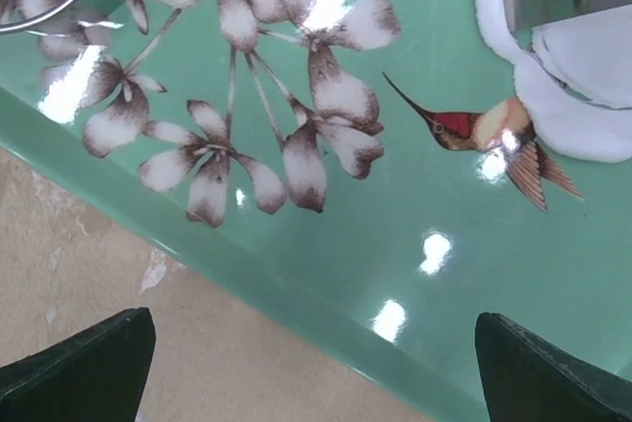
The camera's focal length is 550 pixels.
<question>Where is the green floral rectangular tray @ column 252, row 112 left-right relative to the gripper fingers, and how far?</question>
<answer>left: 2.2 cm</answer>
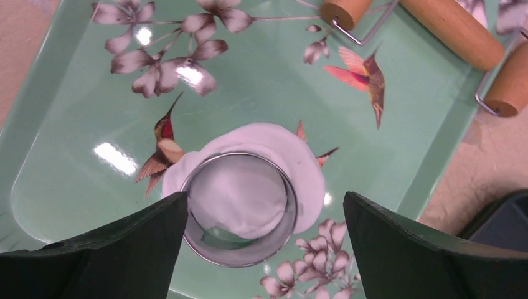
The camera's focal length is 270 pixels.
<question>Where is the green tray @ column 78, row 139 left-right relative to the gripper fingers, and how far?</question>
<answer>left: 14.0 cm</answer>
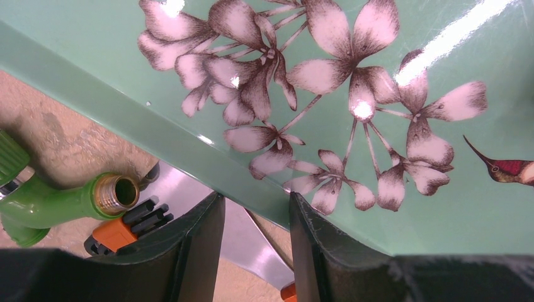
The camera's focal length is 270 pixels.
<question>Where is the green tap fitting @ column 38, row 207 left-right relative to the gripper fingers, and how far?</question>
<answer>left: 13.2 cm</answer>
